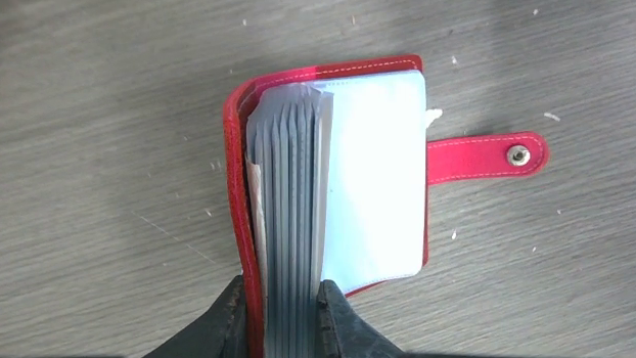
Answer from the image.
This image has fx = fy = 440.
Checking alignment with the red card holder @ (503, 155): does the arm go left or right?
right
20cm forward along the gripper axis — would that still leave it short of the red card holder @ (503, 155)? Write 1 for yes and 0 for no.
0
